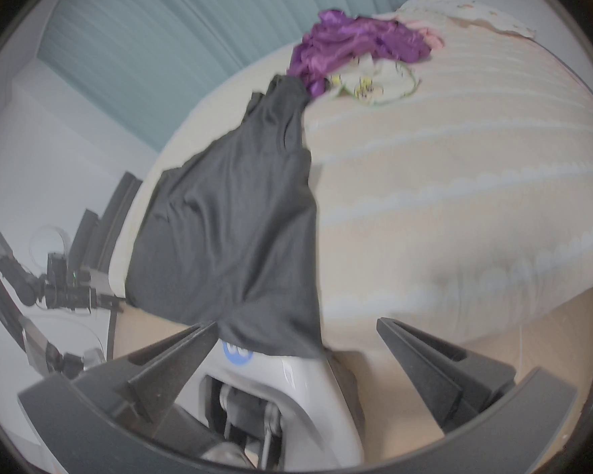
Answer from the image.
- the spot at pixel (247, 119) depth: 0.280 m
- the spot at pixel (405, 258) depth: 0.116 m
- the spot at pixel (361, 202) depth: 0.148 m
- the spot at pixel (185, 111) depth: 1.403 m
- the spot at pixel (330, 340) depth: 0.126 m
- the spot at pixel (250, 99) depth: 0.294 m
